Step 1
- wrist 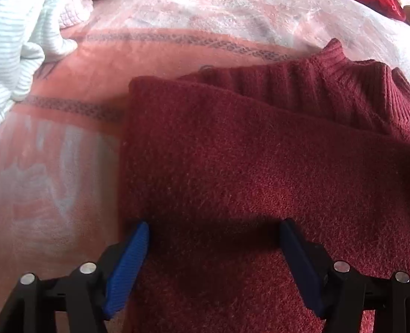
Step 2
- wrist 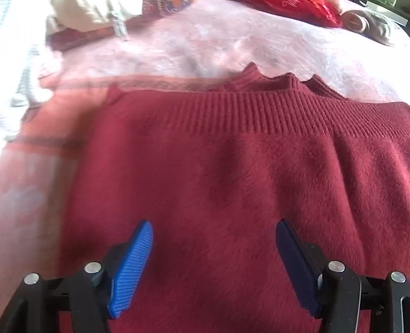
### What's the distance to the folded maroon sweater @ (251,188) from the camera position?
Close to 171mm.

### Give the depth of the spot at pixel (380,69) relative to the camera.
About 333mm from the camera.

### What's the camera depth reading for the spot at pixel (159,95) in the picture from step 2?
It's 232mm away.

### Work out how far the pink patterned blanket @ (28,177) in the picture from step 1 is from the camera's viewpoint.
Roughly 151mm.

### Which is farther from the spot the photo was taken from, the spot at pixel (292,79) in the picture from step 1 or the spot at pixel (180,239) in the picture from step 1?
The more distant is the spot at pixel (292,79) in the picture from step 1.

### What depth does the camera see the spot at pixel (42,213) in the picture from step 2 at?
187mm from the camera.

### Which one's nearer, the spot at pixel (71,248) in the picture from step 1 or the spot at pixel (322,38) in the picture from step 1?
The spot at pixel (71,248) in the picture from step 1 is closest.

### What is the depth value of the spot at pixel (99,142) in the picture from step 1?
About 159mm from the camera.

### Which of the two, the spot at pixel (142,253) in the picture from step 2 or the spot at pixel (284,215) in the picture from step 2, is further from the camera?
It's the spot at pixel (284,215) in the picture from step 2.

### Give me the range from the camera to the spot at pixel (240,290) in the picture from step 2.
That's 134mm.

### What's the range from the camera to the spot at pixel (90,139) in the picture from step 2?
Somewhere near 180mm.

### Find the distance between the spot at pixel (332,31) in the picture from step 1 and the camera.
I'd estimate 232mm.

